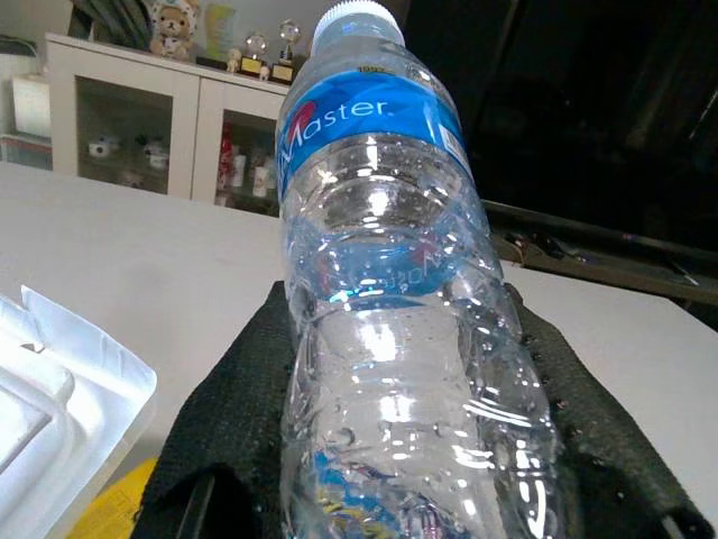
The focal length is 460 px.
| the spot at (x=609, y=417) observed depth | 6.3 cm |
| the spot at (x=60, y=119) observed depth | 104.1 cm |
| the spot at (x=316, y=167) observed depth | 9.4 cm |
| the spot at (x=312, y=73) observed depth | 11.4 cm |
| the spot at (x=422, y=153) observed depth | 9.4 cm |
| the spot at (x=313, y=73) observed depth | 11.4 cm |
